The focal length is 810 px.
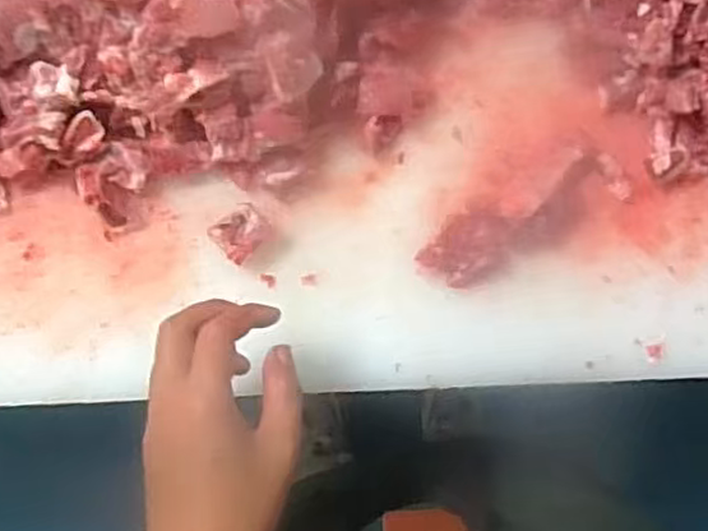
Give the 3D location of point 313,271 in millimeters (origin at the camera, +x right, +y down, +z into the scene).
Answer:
(-28, 4, 560)

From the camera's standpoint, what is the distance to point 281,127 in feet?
1.740

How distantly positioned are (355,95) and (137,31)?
0.148 metres

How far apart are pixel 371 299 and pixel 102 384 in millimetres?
187

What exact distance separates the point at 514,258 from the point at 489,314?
1.72 inches

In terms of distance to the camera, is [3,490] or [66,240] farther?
[3,490]

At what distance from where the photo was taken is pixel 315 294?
0.560 metres

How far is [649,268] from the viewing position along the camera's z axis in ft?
1.923

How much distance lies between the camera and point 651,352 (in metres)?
0.573

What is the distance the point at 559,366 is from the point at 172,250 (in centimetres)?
28.1

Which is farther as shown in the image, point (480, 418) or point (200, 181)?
point (480, 418)

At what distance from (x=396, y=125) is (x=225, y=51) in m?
0.130

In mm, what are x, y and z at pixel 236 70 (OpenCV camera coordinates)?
(-75, -124, 514)

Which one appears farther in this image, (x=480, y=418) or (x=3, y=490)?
(x=3, y=490)

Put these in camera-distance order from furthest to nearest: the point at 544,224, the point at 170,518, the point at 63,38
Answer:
the point at 544,224 > the point at 63,38 > the point at 170,518

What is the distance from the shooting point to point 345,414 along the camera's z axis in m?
1.314

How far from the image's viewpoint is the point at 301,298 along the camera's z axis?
558 mm

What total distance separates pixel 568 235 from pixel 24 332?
0.377 m

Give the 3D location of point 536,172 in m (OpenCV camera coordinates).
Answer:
(0.129, -0.066, 0.565)

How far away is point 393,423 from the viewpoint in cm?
134.1

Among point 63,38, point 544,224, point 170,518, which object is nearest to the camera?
point 170,518

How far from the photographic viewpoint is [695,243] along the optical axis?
0.597 m

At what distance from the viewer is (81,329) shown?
0.538 metres
